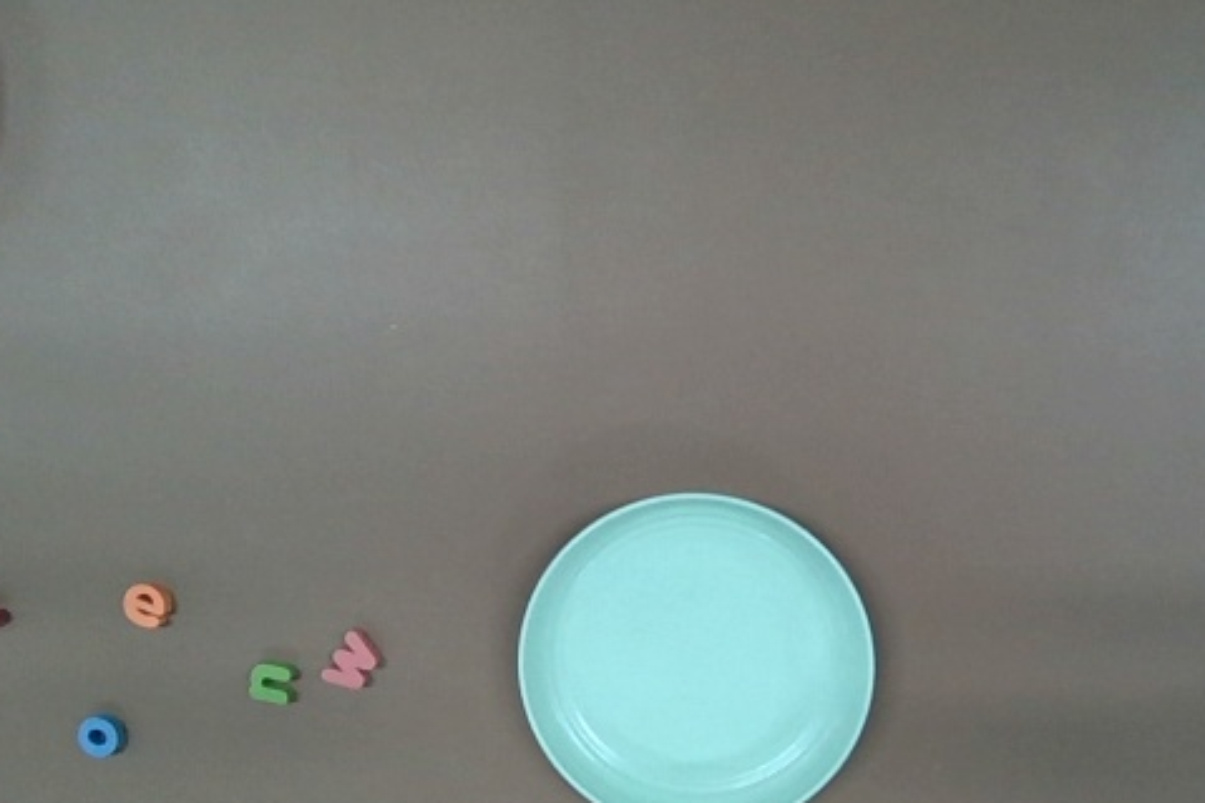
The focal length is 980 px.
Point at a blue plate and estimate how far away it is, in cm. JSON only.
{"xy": [698, 643], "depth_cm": 56.2}
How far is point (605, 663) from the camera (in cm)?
56.6
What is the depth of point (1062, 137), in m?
0.51
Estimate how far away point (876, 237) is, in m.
0.52
